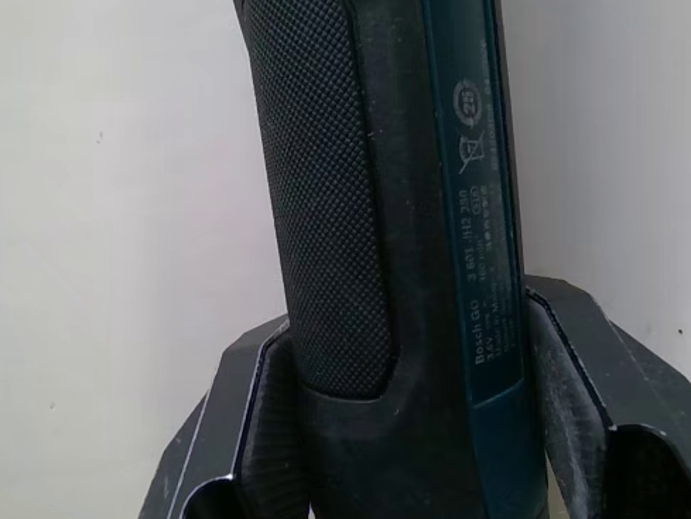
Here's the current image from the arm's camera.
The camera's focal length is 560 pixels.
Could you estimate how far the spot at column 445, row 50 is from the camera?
approx. 6.8 cm

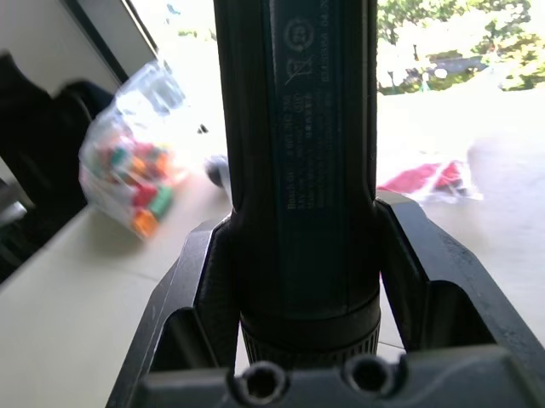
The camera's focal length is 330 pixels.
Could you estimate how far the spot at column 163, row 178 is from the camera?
approx. 58.1 cm

